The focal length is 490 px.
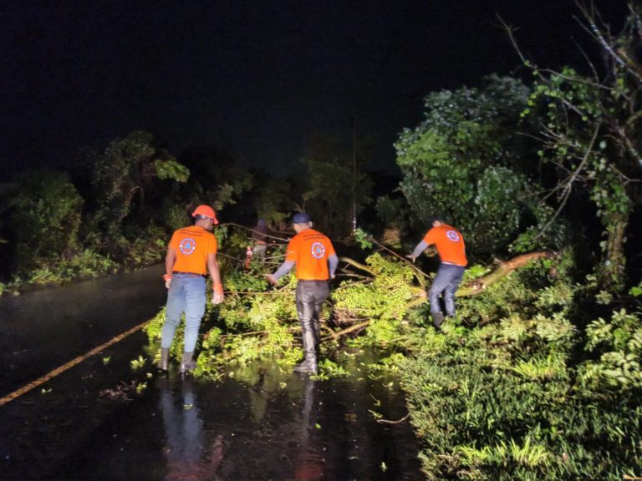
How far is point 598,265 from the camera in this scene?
6.96 m

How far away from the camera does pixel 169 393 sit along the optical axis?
504 centimetres

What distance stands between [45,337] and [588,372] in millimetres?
6908

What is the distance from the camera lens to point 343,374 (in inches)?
225

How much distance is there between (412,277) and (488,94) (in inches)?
136

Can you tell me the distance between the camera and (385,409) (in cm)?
472

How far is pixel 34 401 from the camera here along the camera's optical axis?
189 inches

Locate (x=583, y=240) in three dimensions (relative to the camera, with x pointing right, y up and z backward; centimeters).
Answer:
(430, -1, -811)

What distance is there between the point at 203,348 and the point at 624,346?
4.81 metres

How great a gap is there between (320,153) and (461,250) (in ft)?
88.4

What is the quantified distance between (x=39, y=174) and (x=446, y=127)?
1048cm

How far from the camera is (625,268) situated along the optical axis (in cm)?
693

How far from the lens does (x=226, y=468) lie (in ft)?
11.8

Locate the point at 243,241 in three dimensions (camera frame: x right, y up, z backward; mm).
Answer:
(-1446, -23, -9234)

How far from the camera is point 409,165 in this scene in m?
9.15

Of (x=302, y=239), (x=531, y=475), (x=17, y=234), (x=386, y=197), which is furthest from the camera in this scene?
(x=386, y=197)

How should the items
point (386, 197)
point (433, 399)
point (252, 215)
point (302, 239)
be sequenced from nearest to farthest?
point (433, 399) < point (302, 239) < point (386, 197) < point (252, 215)

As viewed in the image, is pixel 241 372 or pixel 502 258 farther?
pixel 502 258

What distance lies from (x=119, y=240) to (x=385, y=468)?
46.8ft

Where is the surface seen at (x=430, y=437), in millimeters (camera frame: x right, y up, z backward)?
(884, -1602, -4000)

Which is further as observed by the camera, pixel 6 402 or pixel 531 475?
pixel 6 402

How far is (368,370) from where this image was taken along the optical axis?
589 cm

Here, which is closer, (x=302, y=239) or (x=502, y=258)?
(x=302, y=239)
